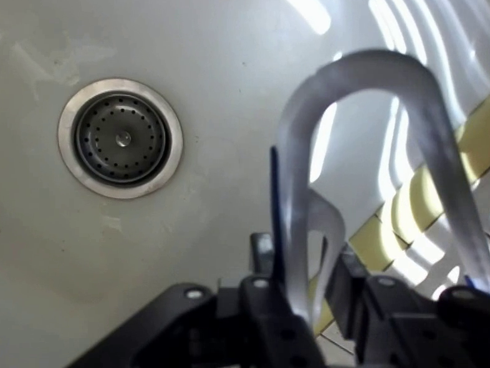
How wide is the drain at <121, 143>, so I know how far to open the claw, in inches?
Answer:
4.3 inches
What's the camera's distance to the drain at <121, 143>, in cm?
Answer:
41.9 centimeters
